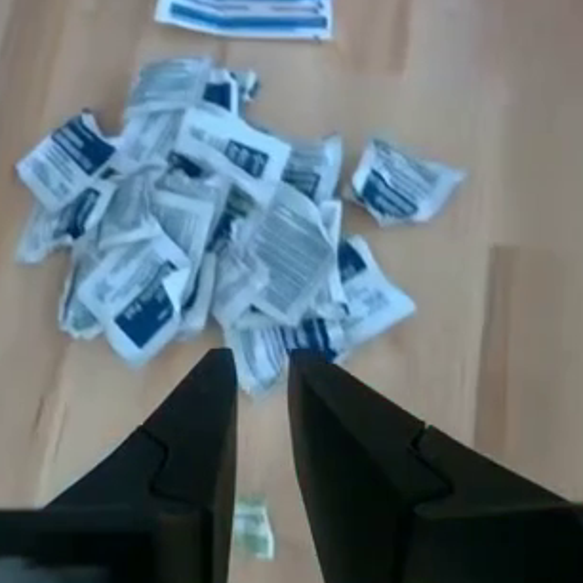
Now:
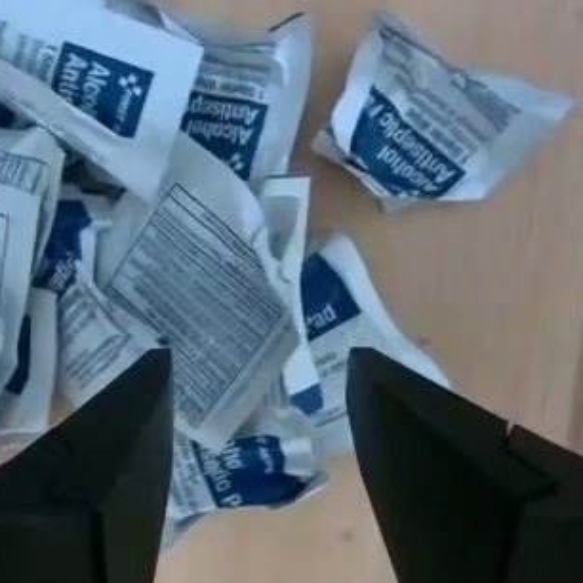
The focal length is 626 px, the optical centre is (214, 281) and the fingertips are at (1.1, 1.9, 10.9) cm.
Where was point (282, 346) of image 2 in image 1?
[328, 269]
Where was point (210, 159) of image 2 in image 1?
[294, 192]
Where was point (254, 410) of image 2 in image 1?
[314, 302]
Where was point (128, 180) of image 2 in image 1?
[257, 198]
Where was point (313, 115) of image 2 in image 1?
[343, 179]
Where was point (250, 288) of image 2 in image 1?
[314, 245]
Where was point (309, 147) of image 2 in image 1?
[342, 194]
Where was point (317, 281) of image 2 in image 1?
[345, 254]
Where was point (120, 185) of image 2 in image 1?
[253, 200]
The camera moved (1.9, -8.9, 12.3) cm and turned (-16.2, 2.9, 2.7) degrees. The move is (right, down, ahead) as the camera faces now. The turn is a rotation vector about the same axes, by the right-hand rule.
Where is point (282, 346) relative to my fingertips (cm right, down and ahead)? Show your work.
Match in image 1: (328, 269)
Lens distortion: small
Without the rotation = (328, 269) rotated by (16.2, -2.9, -2.7) degrees = (295, 82)
Parallax in y = 82 − 346 = -264 px
Pixels from centre = 82 − 281 = -199 px
Depth = (focal length × move down − pixels from centre × move ahead) ÷ parallax = (626 × (-8.9) − (-199) × 12.3) ÷ (-264) = (-5571.4 − (-2447.7)) ÷ (-264) = -3123.7 ÷ (-264) = 11.8 cm
Right of the camera = (x − centre x) × depth ÷ focal length = (282 − 214) × 11.8 ÷ 626 = 1.3 cm
Down from the camera = (y − centre y) × depth ÷ focal length = (346 − 281) × 11.8 ÷ 626 = 1.2 cm
From the fingertips = (right, down, depth) − fingertips = (1.3, 1.2, 11.8) − (1.1, 1.9, 10.9) = (0.2, -0.7, 0.9) cm
Between the fingers? maybe
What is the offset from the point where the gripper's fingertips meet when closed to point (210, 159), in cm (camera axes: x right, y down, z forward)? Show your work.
Match in image 1: (294, 192)
Lens distortion: small
Without the rotation = (294, 192) rotated by (16.2, -2.9, -2.7) degrees = (258, -4)
Parallax in y = -4 − 159 = -163 px
Pixels from centre = -4 − 281 = -285 px
Depth = (focal length × move down − pixels from centre × move ahead) ÷ parallax = (626 × (-8.9) − (-285) × 12.3) ÷ (-163) = (-5571.4 − (-3505.5)) ÷ (-163) = -2065.9 ÷ (-163) = 12.7 cm
Right of the camera = (x − centre x) × depth ÷ focal length = (210 − 214) × 12.7 ÷ 626 = -0.1 cm
Down from the camera = (y − centre y) × depth ÷ focal length = (159 − 281) × 12.7 ÷ 626 = -2.5 cm
From the fingertips = (right, down, depth) − fingertips = (-0.1, -2.5, 12.7) − (1.1, 1.9, 10.9) = (-1.2, -4.4, 1.8) cm
Between the fingers? no
